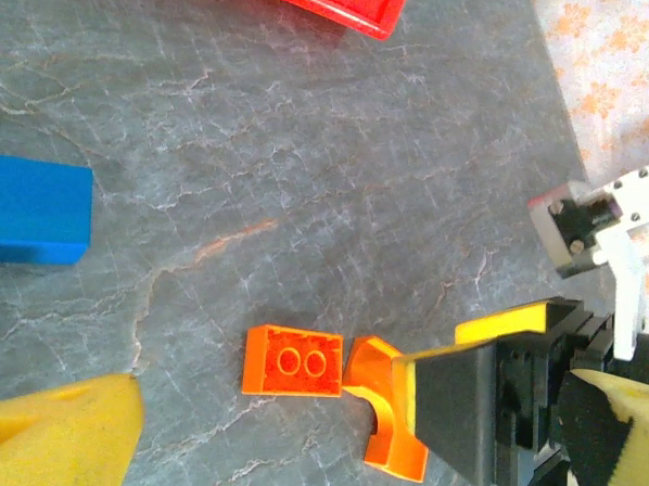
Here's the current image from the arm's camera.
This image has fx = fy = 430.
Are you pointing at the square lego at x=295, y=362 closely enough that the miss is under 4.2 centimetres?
nope
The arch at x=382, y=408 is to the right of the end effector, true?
yep
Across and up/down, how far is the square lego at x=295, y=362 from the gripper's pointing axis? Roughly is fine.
left: 1 inch and down: 3 inches
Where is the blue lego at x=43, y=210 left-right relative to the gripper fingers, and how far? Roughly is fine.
left: 4 inches
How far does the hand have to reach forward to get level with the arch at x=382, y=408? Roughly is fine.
4 inches
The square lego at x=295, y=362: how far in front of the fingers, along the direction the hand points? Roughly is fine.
4 inches
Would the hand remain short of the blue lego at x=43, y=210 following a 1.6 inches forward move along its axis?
yep
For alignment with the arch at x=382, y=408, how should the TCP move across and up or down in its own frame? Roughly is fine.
right: 1 inch; down: 5 inches
